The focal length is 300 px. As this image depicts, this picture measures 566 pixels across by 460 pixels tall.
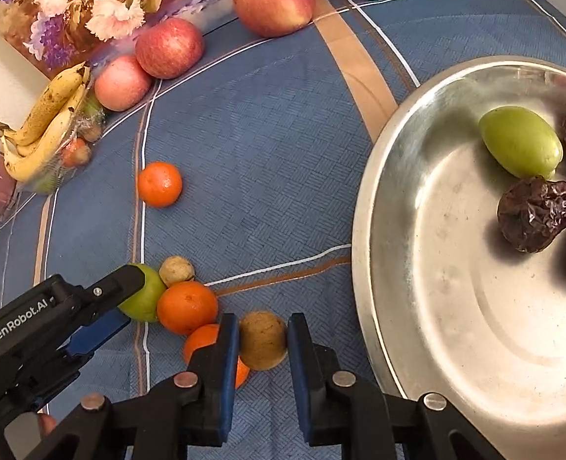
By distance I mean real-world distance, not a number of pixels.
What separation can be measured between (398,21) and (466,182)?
15.0cm

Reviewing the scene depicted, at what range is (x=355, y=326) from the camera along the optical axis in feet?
0.46

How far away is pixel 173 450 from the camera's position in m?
0.05

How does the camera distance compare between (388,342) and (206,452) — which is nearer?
(388,342)

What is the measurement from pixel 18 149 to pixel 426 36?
0.52m

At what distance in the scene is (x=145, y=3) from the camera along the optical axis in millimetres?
252

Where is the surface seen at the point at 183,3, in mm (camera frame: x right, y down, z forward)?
(-108, -265, 264)

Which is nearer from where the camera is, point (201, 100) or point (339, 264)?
point (339, 264)

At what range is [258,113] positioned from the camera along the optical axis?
0.695 ft

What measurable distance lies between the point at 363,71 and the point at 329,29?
0.241 feet

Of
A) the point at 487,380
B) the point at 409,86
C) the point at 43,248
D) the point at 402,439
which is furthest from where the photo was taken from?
the point at 43,248

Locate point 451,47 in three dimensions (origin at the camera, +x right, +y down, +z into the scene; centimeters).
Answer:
(12.3, -13.1, 16.2)

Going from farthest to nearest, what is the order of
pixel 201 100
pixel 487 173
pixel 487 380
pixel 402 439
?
pixel 201 100
pixel 487 173
pixel 487 380
pixel 402 439

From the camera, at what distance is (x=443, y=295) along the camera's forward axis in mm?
132

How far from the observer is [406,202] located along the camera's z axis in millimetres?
144

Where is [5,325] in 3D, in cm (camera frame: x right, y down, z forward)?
(-10.8, 3.6, 7.6)

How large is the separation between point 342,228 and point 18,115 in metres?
0.62

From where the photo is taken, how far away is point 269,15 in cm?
21.3

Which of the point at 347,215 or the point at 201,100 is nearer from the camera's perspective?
the point at 347,215

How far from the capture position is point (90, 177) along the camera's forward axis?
0.29 meters

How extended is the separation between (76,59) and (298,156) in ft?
1.16

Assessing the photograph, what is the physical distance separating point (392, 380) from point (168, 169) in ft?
0.65

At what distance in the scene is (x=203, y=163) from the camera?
0.726 ft
